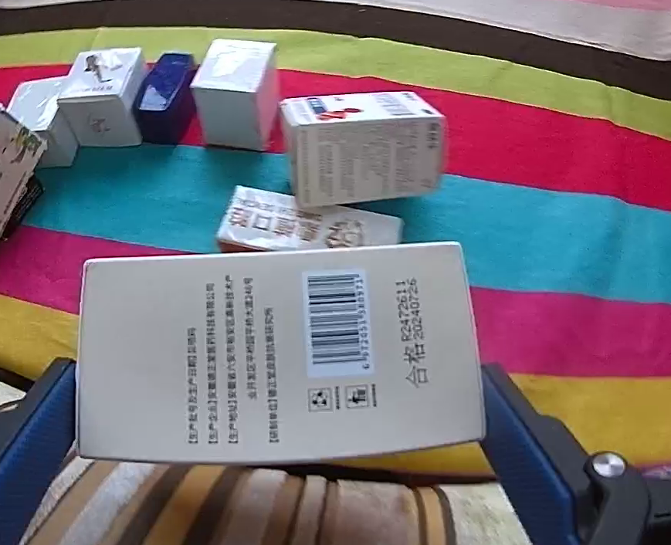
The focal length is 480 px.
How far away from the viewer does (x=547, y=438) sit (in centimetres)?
8.4

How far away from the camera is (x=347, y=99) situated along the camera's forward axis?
21.2 centimetres

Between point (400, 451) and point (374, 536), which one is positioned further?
point (374, 536)

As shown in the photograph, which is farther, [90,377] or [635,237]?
[635,237]

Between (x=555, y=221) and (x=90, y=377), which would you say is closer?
(x=90, y=377)

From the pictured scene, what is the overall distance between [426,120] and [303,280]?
0.12 meters

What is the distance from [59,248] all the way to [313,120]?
0.470ft

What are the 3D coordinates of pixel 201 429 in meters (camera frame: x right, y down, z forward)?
(-0.028, 0.035, 0.097)

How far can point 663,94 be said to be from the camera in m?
0.29

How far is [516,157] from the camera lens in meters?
0.26

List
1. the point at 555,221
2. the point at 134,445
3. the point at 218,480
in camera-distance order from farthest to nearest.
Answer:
1. the point at 555,221
2. the point at 218,480
3. the point at 134,445

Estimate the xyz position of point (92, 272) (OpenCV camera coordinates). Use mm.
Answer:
(-58, 1, 105)

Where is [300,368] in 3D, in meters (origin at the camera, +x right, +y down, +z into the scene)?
(-0.007, 0.021, 0.103)

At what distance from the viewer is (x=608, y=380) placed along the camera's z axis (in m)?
0.20

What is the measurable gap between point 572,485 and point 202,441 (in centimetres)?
7.5

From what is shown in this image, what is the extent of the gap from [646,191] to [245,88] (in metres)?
0.25

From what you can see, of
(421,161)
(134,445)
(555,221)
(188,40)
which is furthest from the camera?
(188,40)

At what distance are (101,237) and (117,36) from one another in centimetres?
17.0

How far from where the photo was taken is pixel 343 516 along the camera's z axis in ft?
0.49

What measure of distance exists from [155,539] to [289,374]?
7.5cm

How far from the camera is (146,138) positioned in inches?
9.49

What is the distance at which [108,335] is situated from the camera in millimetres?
101

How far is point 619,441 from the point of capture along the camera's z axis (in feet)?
0.62
